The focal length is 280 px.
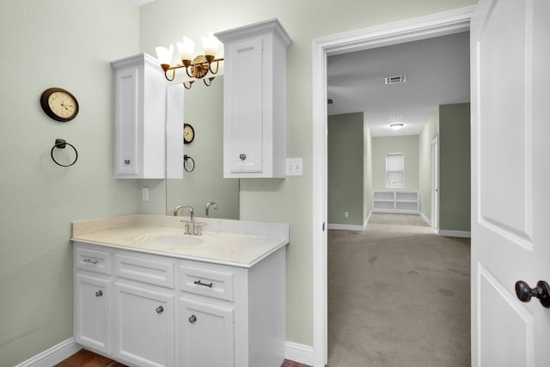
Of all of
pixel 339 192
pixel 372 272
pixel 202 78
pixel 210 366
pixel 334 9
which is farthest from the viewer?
pixel 339 192

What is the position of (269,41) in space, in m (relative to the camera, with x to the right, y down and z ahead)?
(-0.03, -0.84, 1.66)

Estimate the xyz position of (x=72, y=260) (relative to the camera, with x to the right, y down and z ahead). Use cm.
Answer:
(-143, 55, 198)

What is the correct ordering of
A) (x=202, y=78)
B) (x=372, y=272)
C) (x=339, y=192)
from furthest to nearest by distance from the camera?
(x=339, y=192), (x=372, y=272), (x=202, y=78)

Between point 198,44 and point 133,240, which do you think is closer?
point 133,240

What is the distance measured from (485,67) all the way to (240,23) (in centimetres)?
156

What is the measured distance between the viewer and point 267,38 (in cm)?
166

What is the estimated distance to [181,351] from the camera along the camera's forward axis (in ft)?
4.96

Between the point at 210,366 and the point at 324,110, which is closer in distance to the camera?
the point at 210,366

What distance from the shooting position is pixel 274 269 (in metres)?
1.71

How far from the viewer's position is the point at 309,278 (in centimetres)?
182

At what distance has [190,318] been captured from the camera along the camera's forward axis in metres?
1.47

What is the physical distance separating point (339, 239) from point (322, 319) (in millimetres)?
3868

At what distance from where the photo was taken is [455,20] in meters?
1.50

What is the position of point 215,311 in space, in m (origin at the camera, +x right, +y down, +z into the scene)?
(-0.30, 0.65, 1.42)

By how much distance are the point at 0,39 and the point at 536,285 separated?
266cm

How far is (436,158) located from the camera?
6.37m

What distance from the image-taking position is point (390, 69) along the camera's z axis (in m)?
3.64

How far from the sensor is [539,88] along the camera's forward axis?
762 millimetres

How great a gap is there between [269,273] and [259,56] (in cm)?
129

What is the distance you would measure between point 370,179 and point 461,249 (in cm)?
428

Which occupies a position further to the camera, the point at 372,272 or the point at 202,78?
the point at 372,272

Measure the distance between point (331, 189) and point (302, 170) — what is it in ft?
16.0
